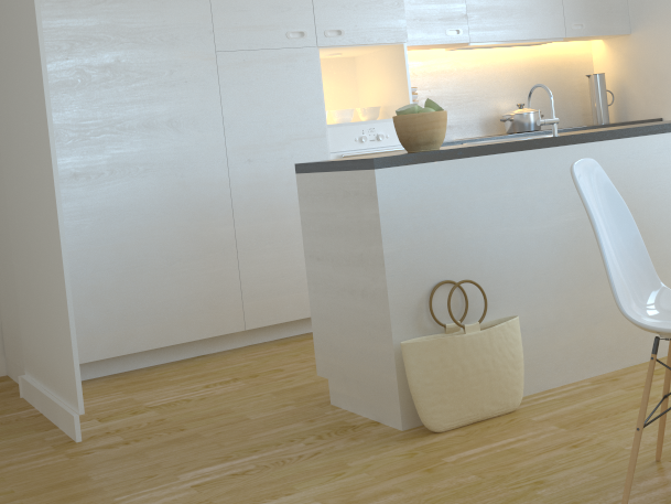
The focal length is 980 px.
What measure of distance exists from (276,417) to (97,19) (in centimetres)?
216

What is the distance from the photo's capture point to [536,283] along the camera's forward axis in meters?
3.73

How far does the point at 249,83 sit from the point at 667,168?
216 cm

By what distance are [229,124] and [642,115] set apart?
3.18m

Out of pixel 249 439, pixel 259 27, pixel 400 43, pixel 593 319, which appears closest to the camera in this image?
pixel 249 439

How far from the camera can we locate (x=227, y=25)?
4.98m

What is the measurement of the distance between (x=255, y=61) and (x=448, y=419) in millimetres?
2441

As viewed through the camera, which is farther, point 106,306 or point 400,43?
point 400,43

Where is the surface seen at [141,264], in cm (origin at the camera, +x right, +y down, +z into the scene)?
(-96, 6, 483)

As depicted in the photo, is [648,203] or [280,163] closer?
[648,203]

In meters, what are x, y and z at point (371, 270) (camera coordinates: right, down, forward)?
(0.13, 0.06, 3.47)

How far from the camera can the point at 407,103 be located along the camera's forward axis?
5.61 meters

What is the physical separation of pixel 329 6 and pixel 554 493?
329 centimetres

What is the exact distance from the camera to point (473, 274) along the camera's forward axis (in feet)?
11.7

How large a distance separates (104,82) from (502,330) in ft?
7.75

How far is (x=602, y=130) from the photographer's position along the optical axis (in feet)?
13.0

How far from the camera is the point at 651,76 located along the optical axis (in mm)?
6576

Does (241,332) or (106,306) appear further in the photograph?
(241,332)

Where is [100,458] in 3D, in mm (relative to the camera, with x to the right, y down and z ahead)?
(-826, 720, 3519)

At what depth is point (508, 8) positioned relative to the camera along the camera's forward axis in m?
6.13

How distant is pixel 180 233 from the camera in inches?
194

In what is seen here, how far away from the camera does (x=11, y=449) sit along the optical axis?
375cm

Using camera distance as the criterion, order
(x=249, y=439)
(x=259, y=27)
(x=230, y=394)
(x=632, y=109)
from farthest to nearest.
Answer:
(x=632, y=109)
(x=259, y=27)
(x=230, y=394)
(x=249, y=439)
